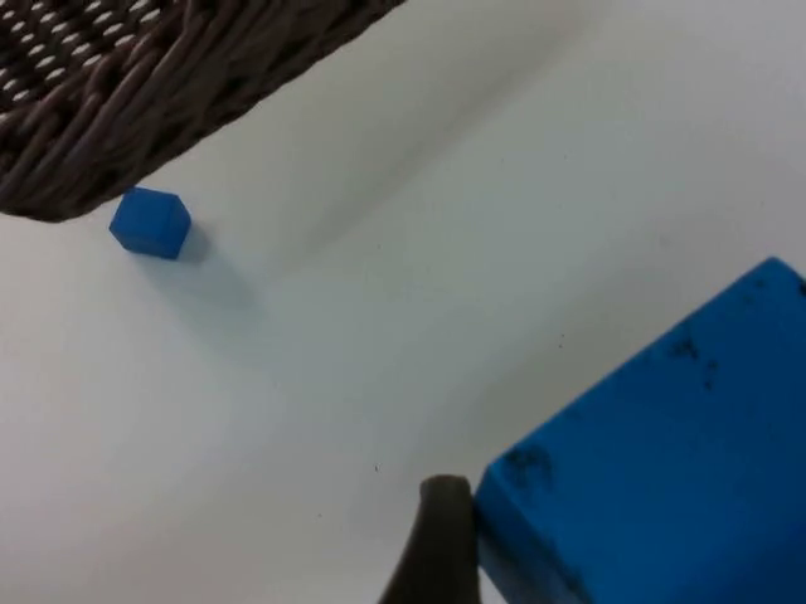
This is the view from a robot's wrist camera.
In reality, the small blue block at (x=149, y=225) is 4.0 centimetres wide.
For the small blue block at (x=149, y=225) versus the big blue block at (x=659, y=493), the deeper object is the small blue block.
